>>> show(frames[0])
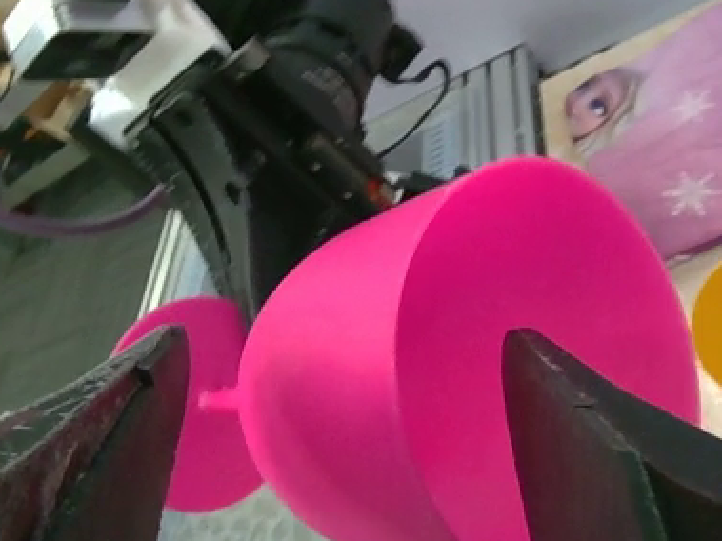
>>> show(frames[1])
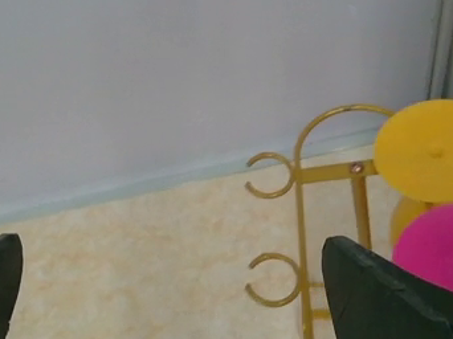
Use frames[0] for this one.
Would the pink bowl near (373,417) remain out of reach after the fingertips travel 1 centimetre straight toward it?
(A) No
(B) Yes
(B)
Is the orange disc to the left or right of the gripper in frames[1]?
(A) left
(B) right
(B)
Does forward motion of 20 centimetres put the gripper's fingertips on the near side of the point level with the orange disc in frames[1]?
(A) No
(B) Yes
(A)
